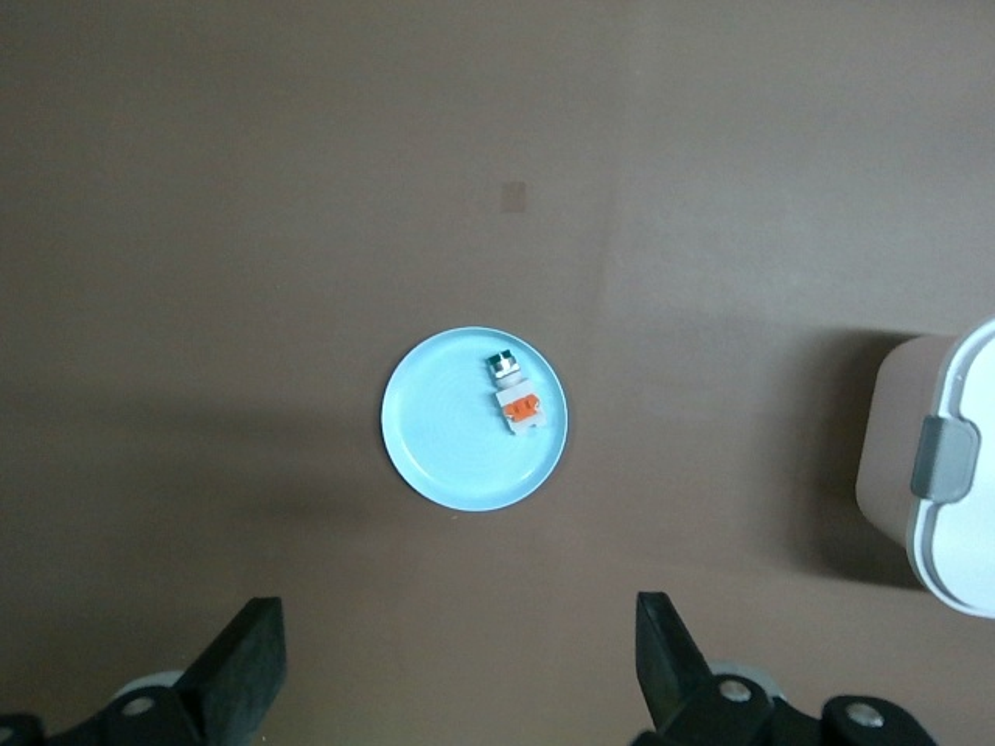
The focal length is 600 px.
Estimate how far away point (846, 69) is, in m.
0.565
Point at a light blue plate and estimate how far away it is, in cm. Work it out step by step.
Pixel: (454, 449)
Edge pixels: (381, 419), (566, 419)
Apparent size = 566 − 381 = 185 px
True size ≈ 18.4 cm
Depth = focal length × true size ÷ apparent size = 600 × 18.4 ÷ 185 = 59.7 cm
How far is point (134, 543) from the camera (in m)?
0.636
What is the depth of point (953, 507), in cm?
44.6
